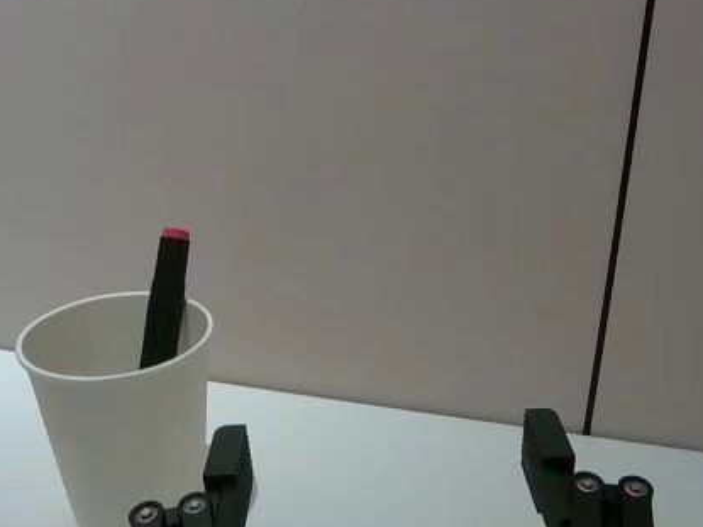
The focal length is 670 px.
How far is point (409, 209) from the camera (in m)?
0.42
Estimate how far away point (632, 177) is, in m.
0.38
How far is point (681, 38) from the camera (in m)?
0.35
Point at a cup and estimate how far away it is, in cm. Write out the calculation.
Location: (116, 426)
Edge pixels: (51, 449), (205, 394)
Apparent size = √((205 − 51)² + (449 − 394)²) = 164 px
Physical size ≈ 7.5 cm
Depth = focal length × physical size ÷ apparent size = 670 × 7.5 ÷ 164 = 30.6 cm
